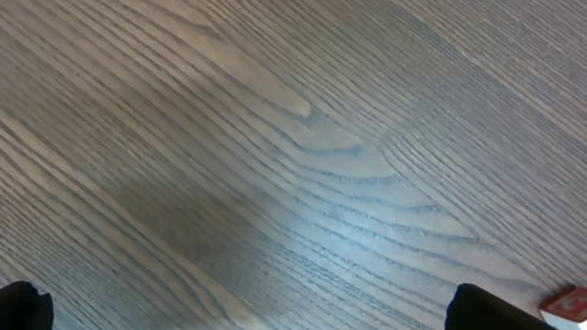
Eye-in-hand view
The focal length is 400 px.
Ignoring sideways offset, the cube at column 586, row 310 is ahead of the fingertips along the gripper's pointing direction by 9.5 centimetres.
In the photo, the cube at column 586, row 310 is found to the right of the gripper.
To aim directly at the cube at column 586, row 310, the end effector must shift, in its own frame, down.
